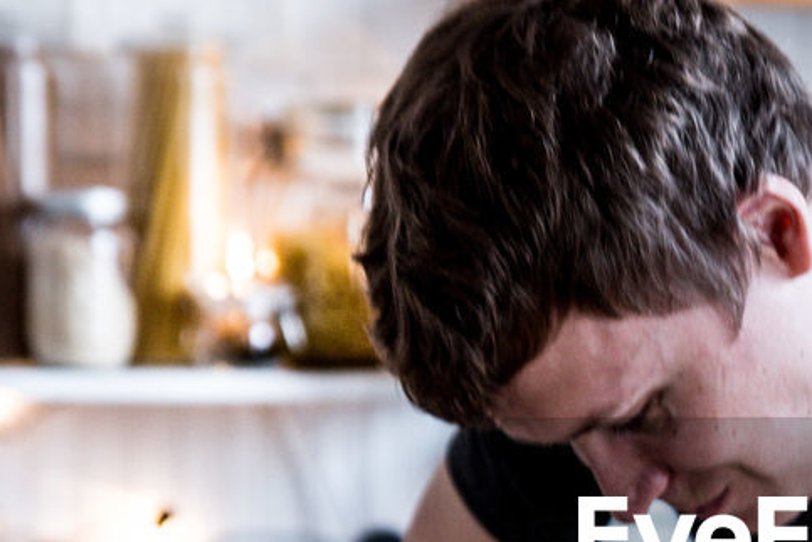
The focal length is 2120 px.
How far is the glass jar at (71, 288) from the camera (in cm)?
213.3
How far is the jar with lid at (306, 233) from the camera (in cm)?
221.1
